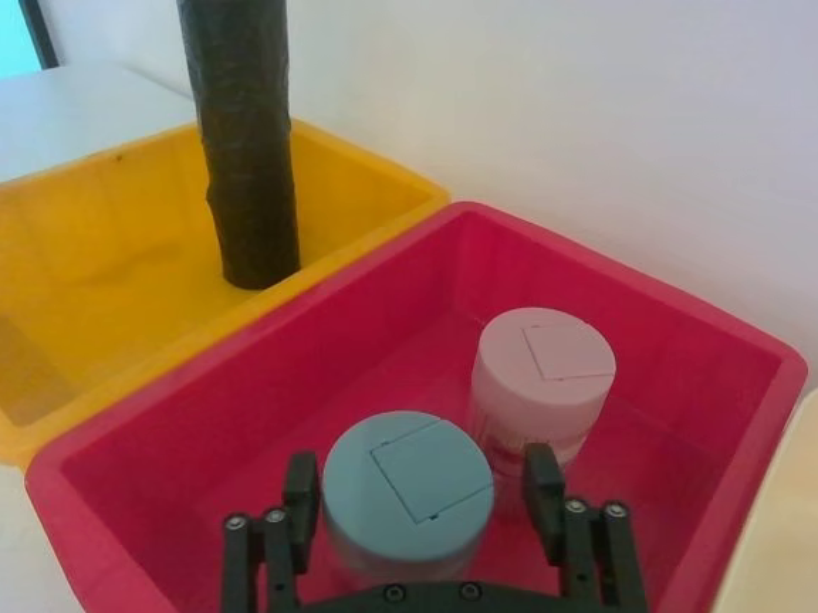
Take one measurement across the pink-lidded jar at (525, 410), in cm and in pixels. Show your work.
Actual span ≈ 7.1 cm
Edges: (496, 483), (564, 313)
Span in pixels = √((564 − 496)² + (483 − 313)²) = 183 px
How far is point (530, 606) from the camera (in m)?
0.104
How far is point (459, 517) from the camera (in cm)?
14.8
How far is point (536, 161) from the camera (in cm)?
32.8
